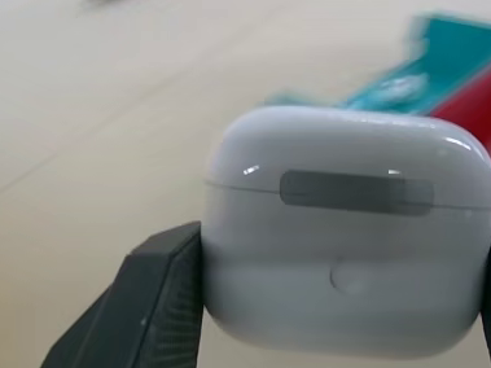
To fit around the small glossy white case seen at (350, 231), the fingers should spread 4.9 centimeters.
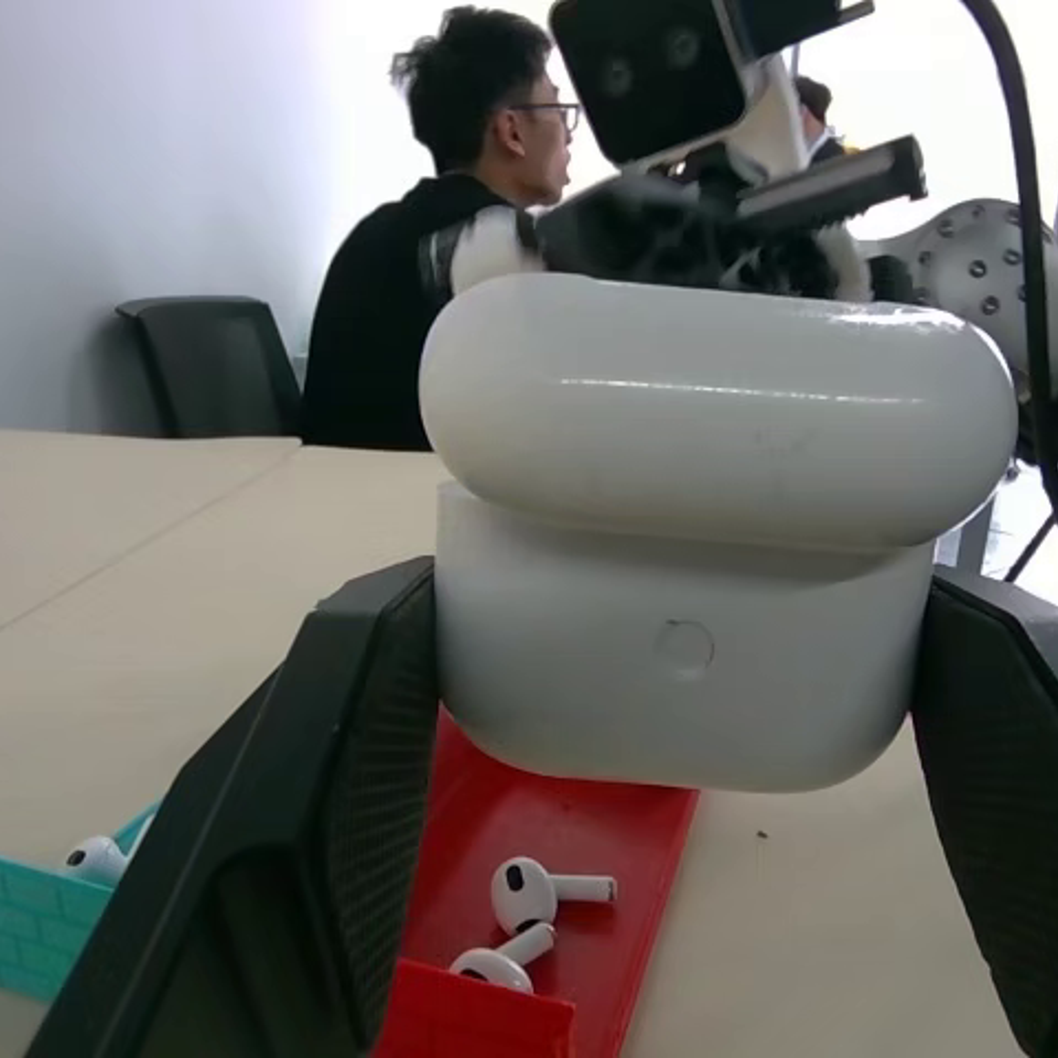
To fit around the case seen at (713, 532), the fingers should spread 5.0 centimeters.
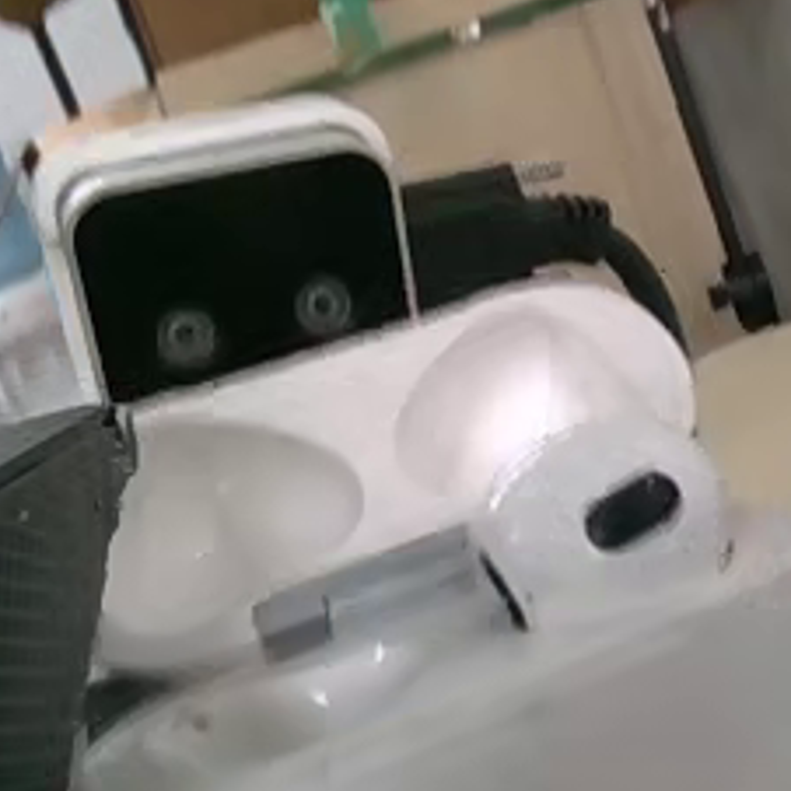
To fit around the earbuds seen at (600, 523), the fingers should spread 1.7 centimeters.
